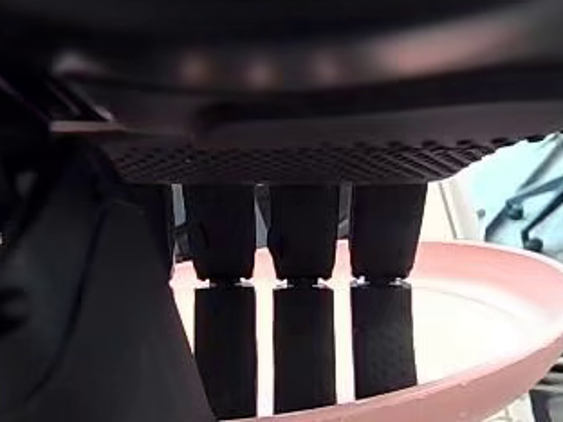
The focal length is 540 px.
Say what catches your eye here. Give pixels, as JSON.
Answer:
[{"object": "plate", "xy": [484, 356]}]

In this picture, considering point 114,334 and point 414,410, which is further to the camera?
point 414,410

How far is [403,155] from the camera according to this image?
8.8 centimetres

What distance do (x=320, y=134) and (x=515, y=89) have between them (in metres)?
0.023

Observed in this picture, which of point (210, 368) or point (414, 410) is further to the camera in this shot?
point (210, 368)

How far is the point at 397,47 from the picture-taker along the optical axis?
0.175ft

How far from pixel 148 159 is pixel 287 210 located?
0.059 m

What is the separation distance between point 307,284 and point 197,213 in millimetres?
38

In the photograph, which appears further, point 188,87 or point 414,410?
point 414,410

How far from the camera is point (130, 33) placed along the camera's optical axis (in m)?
0.049

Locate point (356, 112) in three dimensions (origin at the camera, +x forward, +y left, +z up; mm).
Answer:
(60, -8, 11)

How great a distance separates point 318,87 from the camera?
2.18 inches

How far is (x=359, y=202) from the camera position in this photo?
133 mm

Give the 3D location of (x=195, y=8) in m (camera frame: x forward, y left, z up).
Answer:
(0.048, 0.008, 0.018)

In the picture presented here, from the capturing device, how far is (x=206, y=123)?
0.203 feet

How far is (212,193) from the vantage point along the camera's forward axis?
12.6cm

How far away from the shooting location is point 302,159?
8.5 cm

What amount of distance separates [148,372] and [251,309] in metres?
0.078
